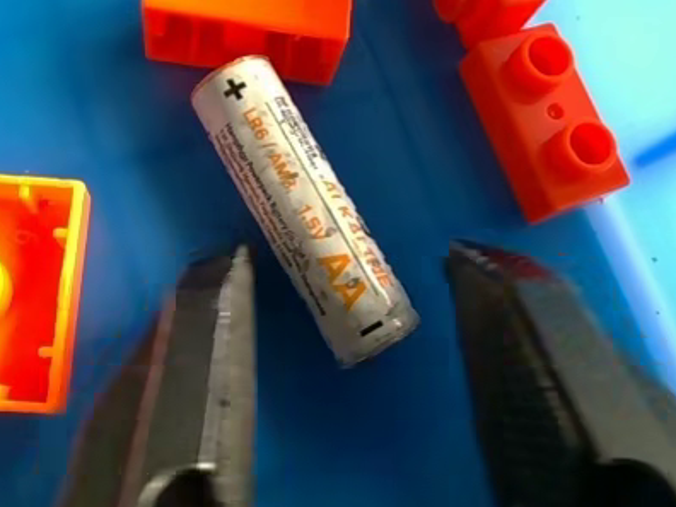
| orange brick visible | YES. |
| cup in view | NO. |
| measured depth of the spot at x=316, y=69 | 116 mm. |
